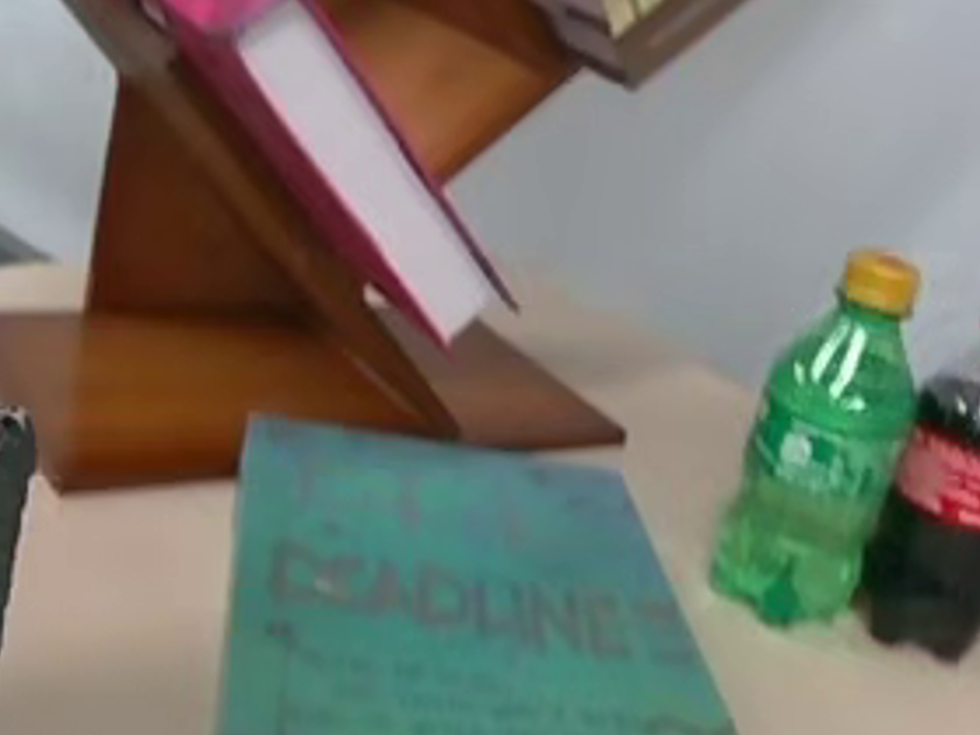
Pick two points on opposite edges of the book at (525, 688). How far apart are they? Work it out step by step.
Real size ≈ 16.0 cm
Edges: (224, 657), (722, 709)
Size in the image = √((722 − 224)² + (709 − 657)²) = 501 px
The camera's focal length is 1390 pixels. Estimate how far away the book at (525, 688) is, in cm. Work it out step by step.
Distance from the camera = focal length × real size ÷ size in the image = 1390 × 16.0 ÷ 501 = 44.4 cm
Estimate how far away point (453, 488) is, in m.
0.556
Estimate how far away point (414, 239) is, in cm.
49.6
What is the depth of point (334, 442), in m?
0.577
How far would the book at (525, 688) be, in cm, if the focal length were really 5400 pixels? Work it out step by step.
Distance from the camera = focal length × real size ÷ size in the image = 5400 × 16.0 ÷ 501 = 172.5 cm
